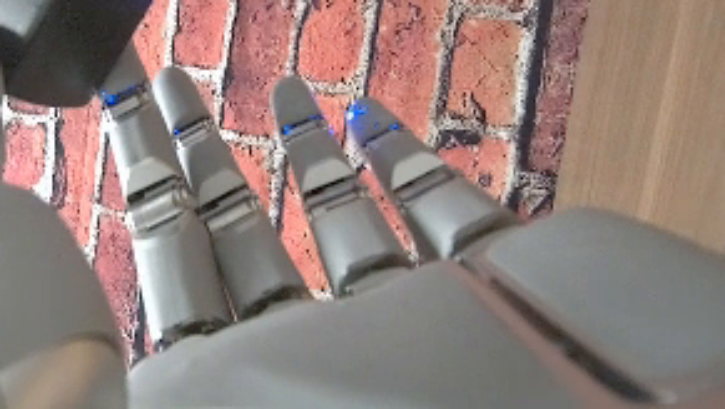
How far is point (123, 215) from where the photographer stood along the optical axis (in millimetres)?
570

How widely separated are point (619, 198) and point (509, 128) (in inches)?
5.89

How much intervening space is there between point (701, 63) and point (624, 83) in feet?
0.317

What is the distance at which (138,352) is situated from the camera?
574 millimetres

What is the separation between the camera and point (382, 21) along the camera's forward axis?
1.817ft

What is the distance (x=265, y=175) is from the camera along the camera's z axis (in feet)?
1.850

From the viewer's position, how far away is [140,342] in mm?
575

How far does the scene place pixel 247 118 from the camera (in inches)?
22.06

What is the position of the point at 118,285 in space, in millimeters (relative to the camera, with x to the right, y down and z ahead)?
(-266, 86, 572)

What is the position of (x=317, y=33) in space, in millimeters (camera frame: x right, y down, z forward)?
(-46, -155, 555)

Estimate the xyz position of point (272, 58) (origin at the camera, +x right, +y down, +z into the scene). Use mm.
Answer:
(-90, -135, 557)

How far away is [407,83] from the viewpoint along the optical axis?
55.8 cm

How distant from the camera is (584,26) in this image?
557 millimetres

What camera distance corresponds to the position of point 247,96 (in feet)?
1.834
